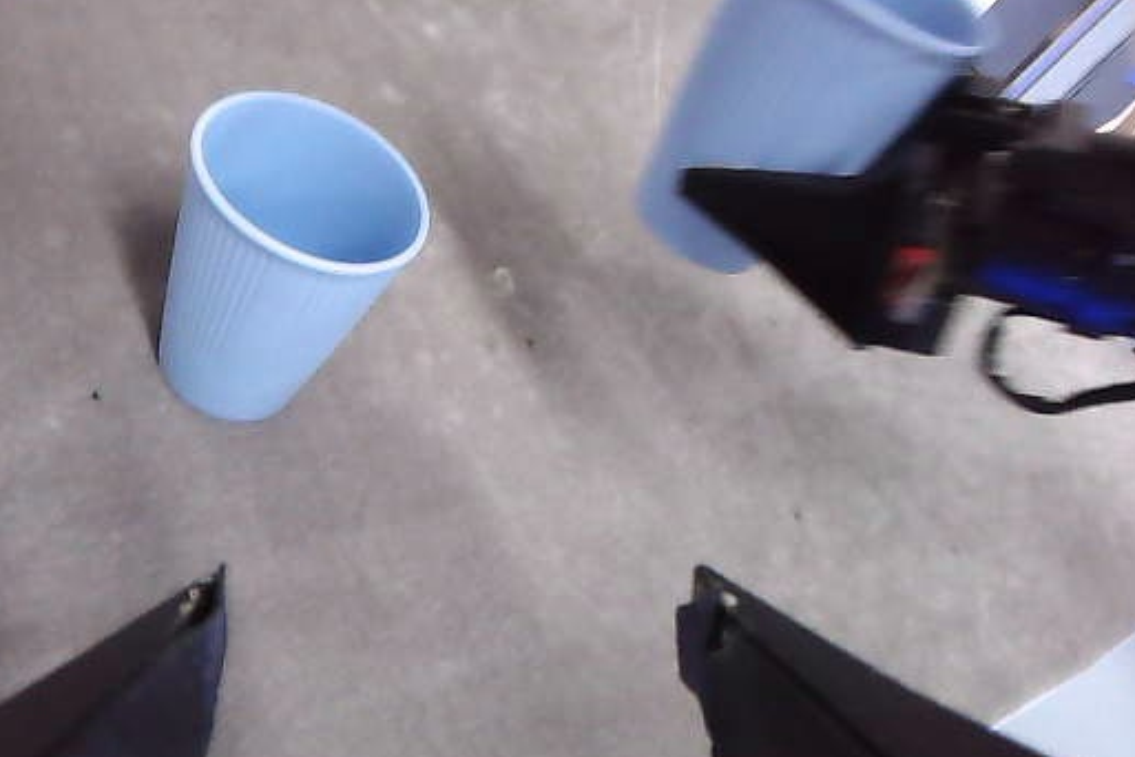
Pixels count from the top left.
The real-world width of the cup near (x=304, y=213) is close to 3 inches.
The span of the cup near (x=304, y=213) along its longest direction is 5 inches.
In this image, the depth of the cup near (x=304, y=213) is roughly 15 inches.
